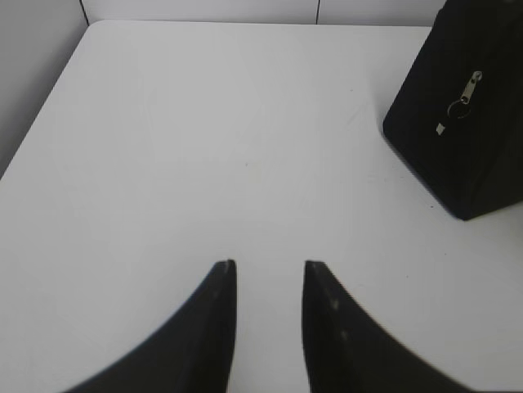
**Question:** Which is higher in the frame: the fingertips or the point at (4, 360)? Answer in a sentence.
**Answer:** The fingertips are higher in the frame.

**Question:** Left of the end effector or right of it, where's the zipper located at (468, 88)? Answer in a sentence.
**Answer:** The side of the gripper that the zipper located at (468, 88) is on is the right.

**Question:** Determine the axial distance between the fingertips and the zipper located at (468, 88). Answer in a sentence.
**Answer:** The gripper's remaining advance to be level with the zipper located at (468, 88) is 28.6 centimeters.

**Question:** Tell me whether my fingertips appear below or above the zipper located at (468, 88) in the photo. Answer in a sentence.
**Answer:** In the photo, the fingertips are below the zipper located at (468, 88).

